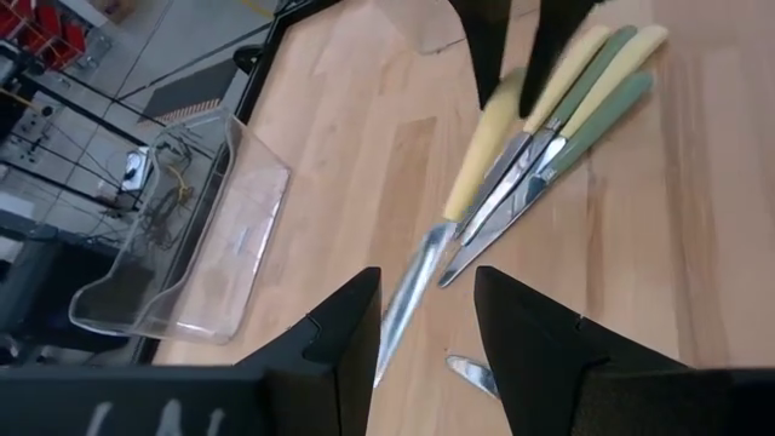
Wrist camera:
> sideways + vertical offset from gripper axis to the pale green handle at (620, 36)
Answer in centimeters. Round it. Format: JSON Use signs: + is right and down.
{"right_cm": 18, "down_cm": -9}
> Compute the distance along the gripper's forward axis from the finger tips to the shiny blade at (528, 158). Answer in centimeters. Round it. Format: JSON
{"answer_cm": 22}
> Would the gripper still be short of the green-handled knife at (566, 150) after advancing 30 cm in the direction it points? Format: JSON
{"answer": false}
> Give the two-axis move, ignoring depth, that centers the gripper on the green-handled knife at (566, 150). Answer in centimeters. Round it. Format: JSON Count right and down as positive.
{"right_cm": 12, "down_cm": 0}
